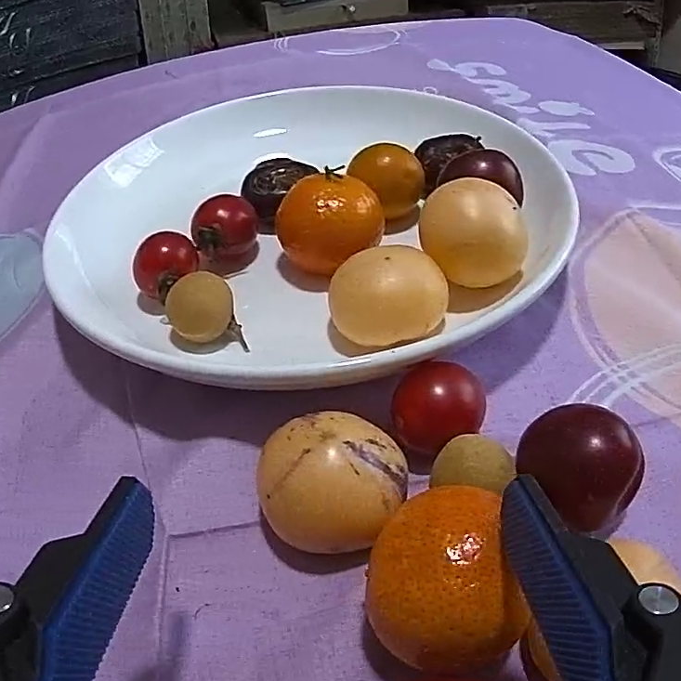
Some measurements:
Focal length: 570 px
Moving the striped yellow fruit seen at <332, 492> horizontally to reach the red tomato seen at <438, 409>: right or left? right
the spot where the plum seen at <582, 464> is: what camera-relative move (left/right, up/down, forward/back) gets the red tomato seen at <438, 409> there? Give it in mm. 35mm right; 12mm down; 33mm back
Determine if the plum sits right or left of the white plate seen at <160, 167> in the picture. right
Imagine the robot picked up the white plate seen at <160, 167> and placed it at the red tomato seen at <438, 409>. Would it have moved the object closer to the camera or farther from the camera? closer
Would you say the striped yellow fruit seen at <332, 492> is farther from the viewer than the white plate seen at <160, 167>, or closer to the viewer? closer
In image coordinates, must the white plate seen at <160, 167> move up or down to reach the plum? down
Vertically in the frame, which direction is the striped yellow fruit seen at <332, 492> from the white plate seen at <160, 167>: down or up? down
